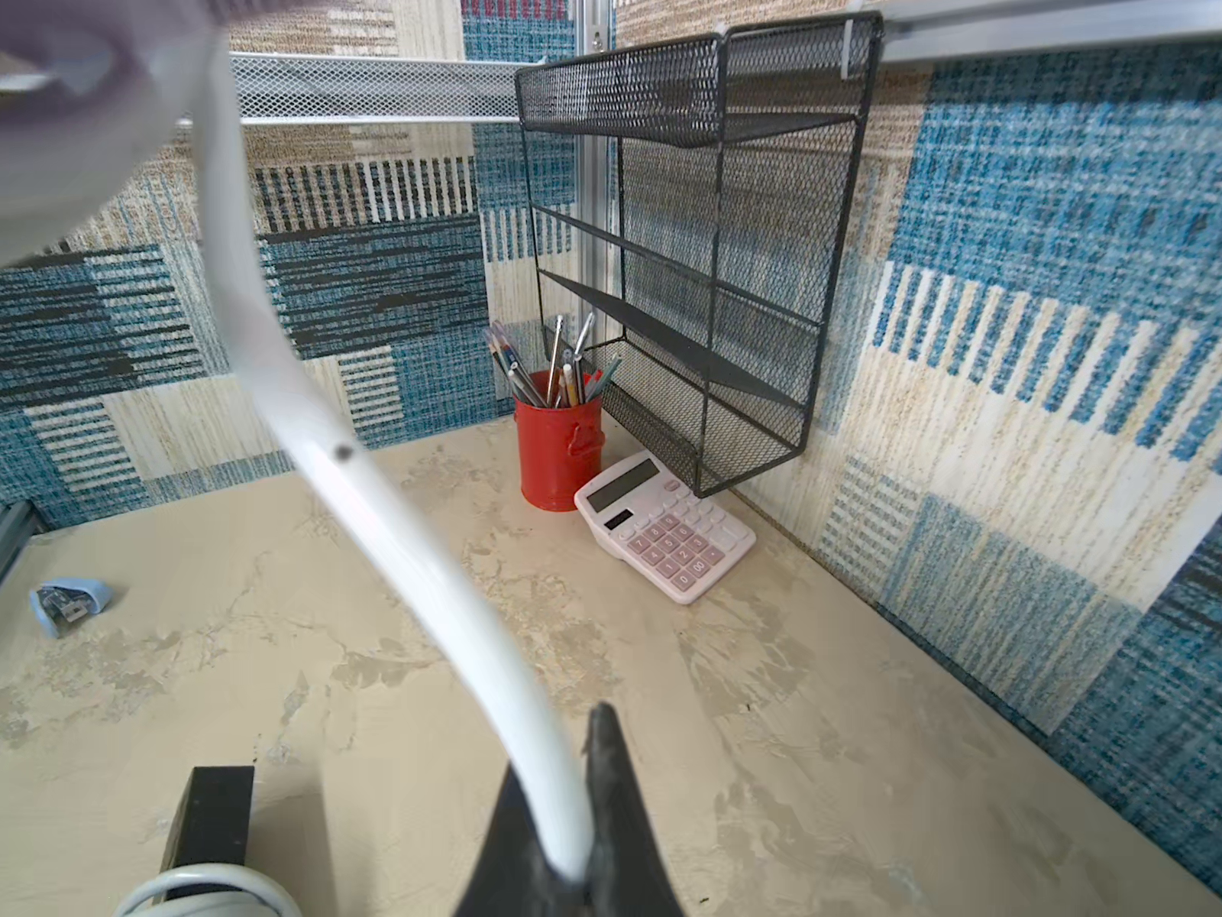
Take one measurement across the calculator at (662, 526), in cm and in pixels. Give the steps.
Real span: about 14.9 cm
Opposite edges: (596, 477), (723, 573)
Apparent span = sqrt((723 - 596)^2 + (573 - 477)^2) = 159 px
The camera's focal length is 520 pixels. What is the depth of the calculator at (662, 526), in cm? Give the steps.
Depth = focal length * real span / apparent span = 520 * 14.9 / 159 = 48.7 cm
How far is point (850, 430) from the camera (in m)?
0.451
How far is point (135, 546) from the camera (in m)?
0.532
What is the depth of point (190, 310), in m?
0.591
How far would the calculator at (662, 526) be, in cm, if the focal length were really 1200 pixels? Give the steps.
Depth = focal length * real span / apparent span = 1200 * 14.9 / 159 = 112.5 cm
